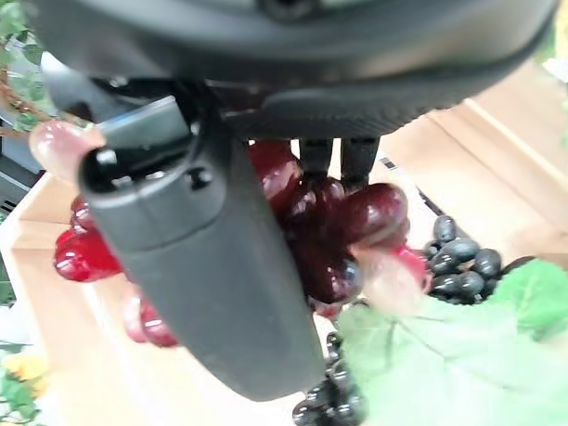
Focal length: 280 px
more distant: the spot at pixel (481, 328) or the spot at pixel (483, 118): The spot at pixel (483, 118)
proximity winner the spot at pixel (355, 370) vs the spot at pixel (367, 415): The spot at pixel (355, 370)
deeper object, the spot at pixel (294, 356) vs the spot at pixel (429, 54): The spot at pixel (294, 356)
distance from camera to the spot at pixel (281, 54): 1.8 inches
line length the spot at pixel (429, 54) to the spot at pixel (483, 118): 8.7 inches
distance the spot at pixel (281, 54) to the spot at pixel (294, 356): 2.8 inches
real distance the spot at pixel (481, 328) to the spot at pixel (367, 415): 3.8 inches
